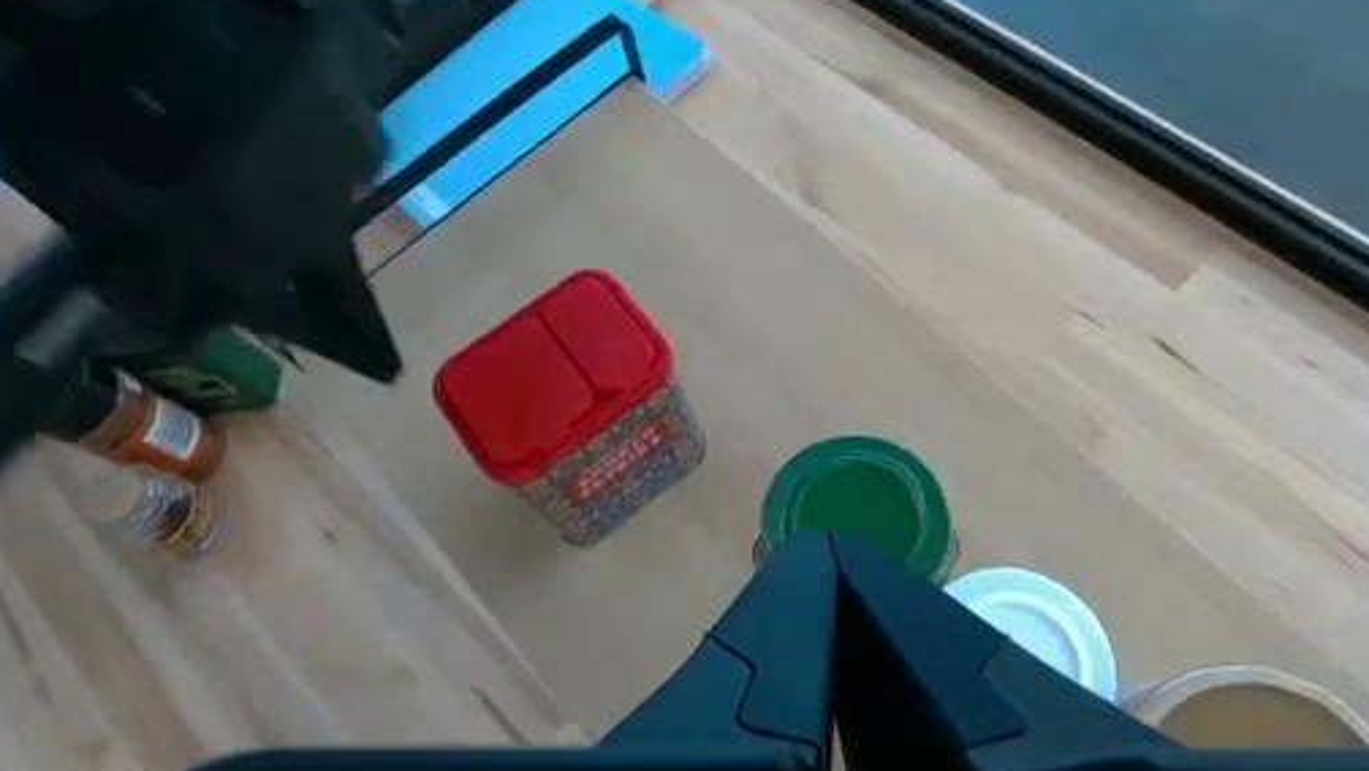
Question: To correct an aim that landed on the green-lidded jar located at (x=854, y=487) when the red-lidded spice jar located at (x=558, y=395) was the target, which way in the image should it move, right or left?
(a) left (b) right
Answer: a

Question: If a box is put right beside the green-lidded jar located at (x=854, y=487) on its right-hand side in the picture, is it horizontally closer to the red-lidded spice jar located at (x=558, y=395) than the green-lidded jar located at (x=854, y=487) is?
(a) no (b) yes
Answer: a

